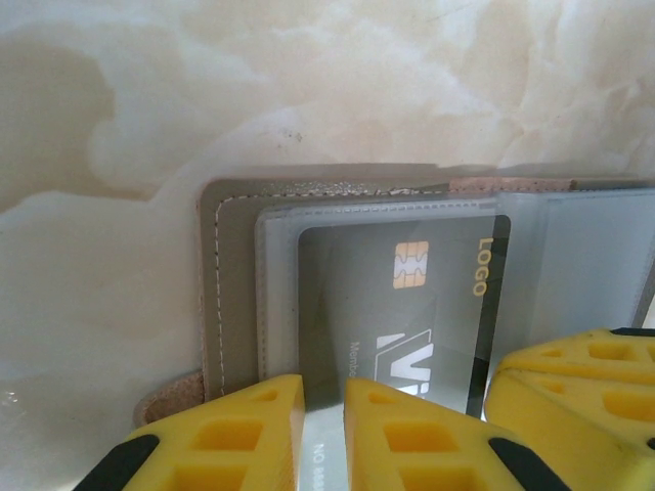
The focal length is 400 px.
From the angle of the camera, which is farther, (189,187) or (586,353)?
(586,353)

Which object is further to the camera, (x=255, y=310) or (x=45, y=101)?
(x=255, y=310)

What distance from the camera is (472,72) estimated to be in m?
0.095

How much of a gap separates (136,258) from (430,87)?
0.240 ft

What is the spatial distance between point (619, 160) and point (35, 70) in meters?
0.154

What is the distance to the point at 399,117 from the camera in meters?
0.091

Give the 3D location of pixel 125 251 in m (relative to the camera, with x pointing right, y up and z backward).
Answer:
(-0.037, 0.000, -0.075)

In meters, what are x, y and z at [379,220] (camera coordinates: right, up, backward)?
(0.013, 0.006, -0.091)

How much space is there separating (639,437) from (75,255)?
0.359 feet

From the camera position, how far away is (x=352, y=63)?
0.271 feet

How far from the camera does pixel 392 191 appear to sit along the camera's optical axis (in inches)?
3.75

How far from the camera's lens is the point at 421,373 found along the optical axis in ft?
0.344

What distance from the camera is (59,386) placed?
0.254 ft

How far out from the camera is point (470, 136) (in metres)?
0.100

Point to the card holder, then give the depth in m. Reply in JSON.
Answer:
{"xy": [230, 285], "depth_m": 0.084}

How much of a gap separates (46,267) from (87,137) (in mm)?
24

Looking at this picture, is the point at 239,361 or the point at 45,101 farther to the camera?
the point at 239,361

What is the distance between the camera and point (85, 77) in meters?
0.065
